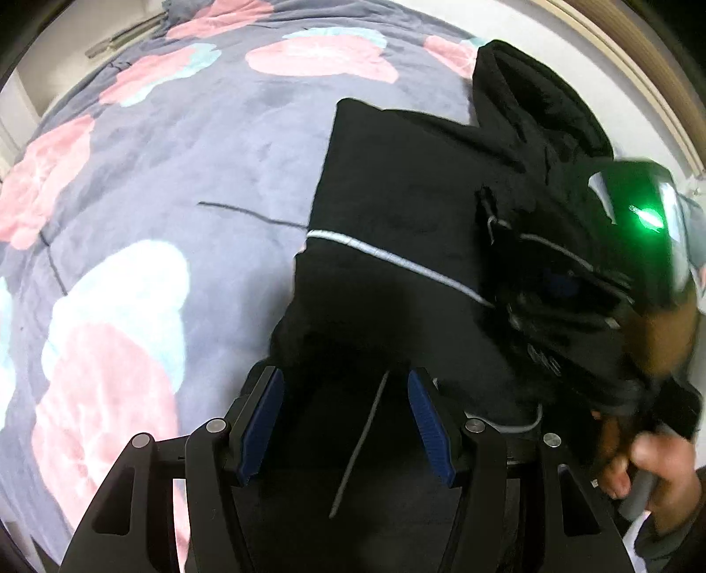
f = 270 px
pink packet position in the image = No pink packet in this image
the spot at (133, 169) minus the spot at (271, 463) depth = 3.1 inches
floral duvet position in the image = (145, 212)
